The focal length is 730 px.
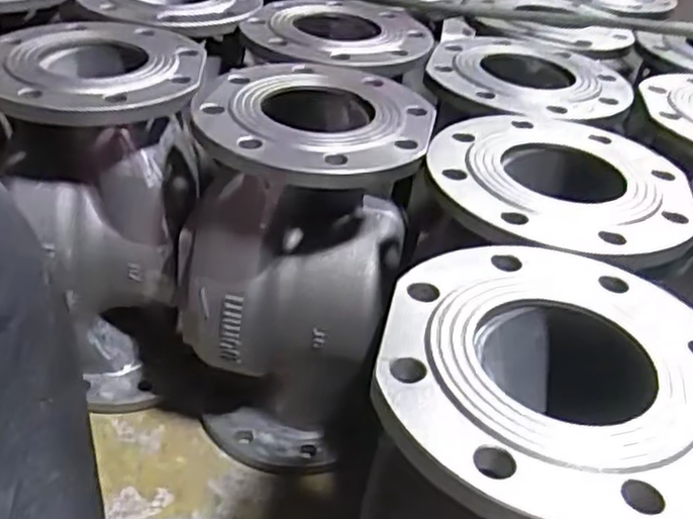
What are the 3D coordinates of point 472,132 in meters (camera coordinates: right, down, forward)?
(0.107, -0.108, 0.625)

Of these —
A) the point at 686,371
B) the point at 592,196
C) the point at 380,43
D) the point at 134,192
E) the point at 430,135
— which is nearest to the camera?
the point at 686,371

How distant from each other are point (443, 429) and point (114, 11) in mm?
632

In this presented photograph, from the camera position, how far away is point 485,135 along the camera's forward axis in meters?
0.623

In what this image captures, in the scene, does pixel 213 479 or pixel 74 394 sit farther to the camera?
pixel 213 479

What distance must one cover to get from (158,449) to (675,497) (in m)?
0.564

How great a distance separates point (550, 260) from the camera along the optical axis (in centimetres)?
47.6

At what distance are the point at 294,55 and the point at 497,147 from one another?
24.5 cm

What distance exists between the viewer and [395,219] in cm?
68.3

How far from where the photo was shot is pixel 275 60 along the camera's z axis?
28.29 inches

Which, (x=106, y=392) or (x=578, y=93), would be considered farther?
(x=106, y=392)

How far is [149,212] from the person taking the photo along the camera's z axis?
2.315ft

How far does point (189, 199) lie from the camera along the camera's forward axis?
708 millimetres

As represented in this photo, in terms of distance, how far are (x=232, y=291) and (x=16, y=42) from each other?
0.327 meters

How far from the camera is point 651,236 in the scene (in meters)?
0.513

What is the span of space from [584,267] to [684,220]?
0.116m

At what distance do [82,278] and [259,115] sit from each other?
0.261 meters

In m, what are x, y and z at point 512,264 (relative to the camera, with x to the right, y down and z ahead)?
(0.107, 0.003, 0.474)

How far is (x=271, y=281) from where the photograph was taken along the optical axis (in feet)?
2.100

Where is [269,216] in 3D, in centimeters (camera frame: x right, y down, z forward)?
(-6.6, -3.7, 62.8)

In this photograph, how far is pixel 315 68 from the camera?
0.710 m

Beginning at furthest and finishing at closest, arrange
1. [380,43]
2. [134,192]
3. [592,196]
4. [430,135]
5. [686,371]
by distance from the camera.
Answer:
[380,43] → [134,192] → [430,135] → [592,196] → [686,371]

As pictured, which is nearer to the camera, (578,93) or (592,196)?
(592,196)
